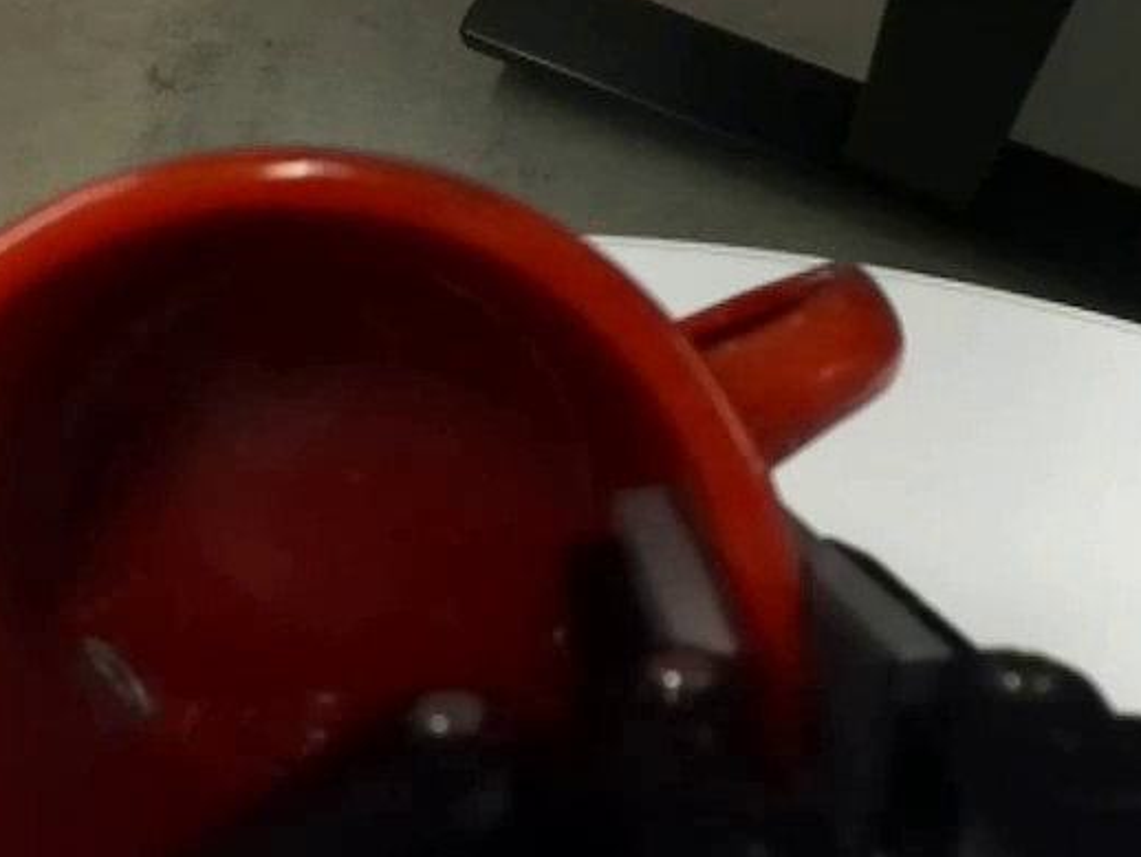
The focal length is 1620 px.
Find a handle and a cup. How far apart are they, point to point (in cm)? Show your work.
Handle: pixel (798, 340), depth ≈ 18.4 cm
Cup: pixel (250, 424), depth ≈ 20.1 cm
Offset in the image plane ≈ 6.5 cm
Depth offset = 20.1 − 18.4 = 1.7 cm
Straight-line distance = √(offset in the image plane² + depth offset²) = √(6.5² + 1.7²) = 6.7 cm
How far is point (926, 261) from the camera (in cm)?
104.8
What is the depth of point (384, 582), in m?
0.206
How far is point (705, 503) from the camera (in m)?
0.153
